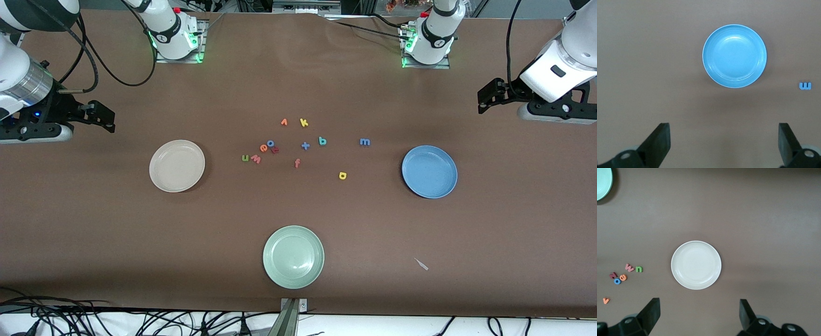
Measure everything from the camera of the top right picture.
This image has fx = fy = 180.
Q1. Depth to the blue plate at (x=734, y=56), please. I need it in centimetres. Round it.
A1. 59cm

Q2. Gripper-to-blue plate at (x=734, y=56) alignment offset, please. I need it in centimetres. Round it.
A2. 0cm right / 3cm up

